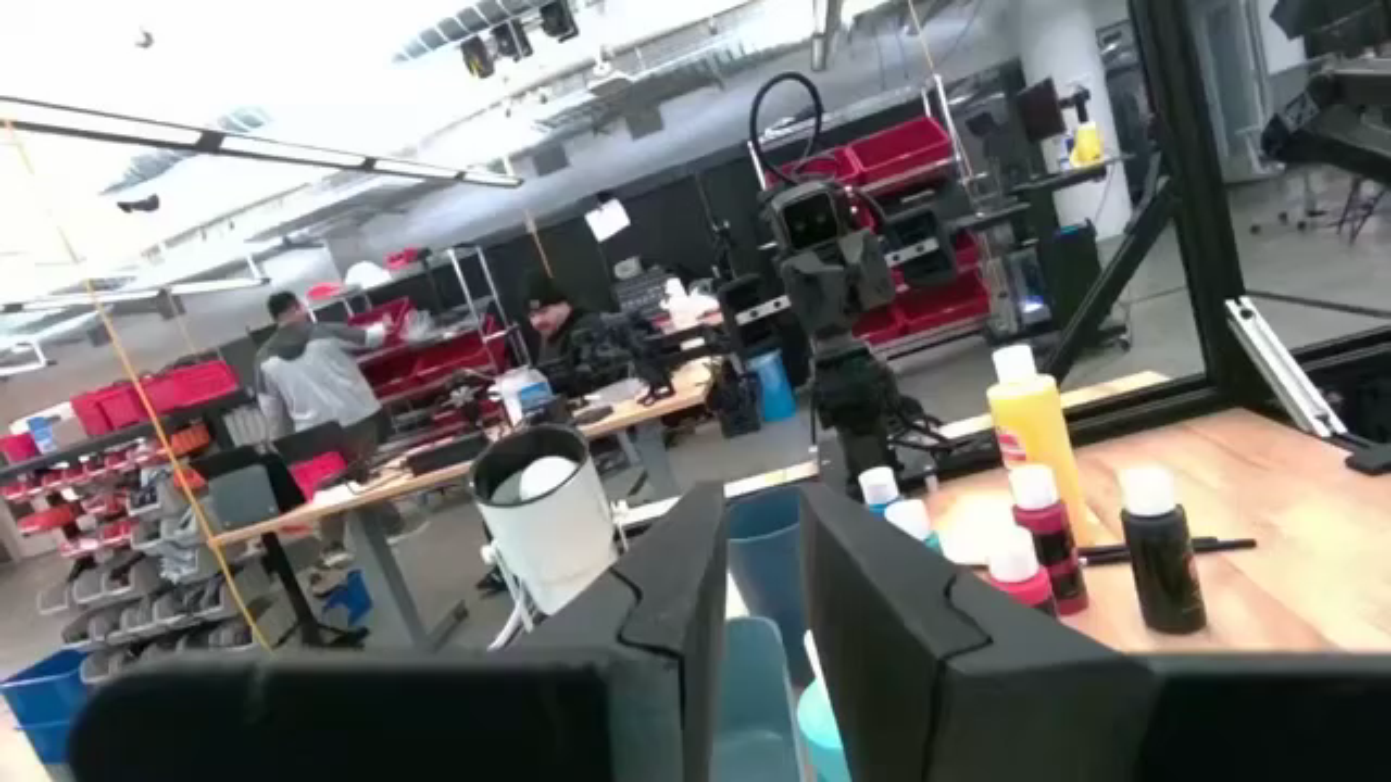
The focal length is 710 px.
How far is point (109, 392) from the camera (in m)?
2.444
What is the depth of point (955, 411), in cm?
358.7
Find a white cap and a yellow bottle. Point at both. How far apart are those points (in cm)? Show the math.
White cap: at (1031, 476), depth ≈ 45.8 cm
Yellow bottle: at (1026, 402), depth ≈ 50.7 cm
Difference across the image ≈ 5.2 cm
Depth difference = 50.7 - 45.8 = 4.9 cm
Distance = √(difference across the image² + depth difference²) = √(5.2² + 4.9²) = 7.1 cm
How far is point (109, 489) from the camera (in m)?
2.597
